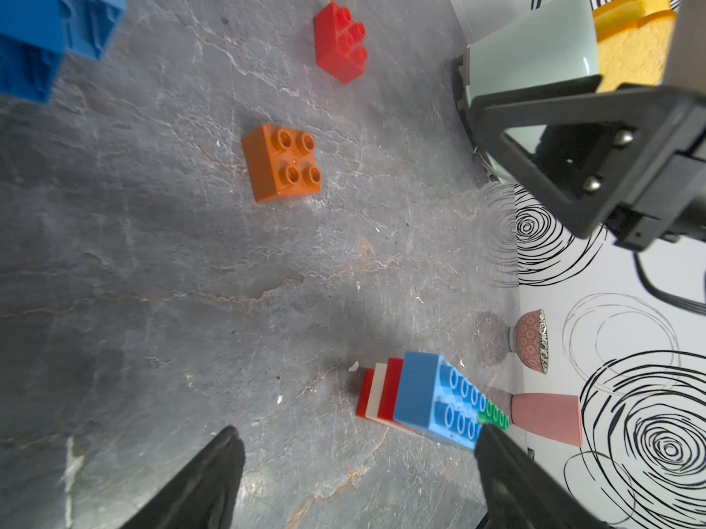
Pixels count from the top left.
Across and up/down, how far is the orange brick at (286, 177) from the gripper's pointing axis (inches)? Left: 1.4in / up: 2.3in
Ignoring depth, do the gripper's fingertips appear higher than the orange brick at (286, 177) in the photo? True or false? False
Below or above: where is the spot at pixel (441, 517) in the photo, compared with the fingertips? Below
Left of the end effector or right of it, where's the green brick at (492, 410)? Right
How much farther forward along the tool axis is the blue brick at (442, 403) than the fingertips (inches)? 1.4in
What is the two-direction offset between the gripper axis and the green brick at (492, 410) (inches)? Right: 3.4in / down: 2.9in
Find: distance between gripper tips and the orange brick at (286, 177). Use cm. 11.0cm
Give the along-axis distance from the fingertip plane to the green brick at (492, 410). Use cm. 6.8cm
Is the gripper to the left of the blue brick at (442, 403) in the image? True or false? True
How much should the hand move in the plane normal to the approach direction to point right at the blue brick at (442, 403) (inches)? Right: 1.6in / down: 1.1in
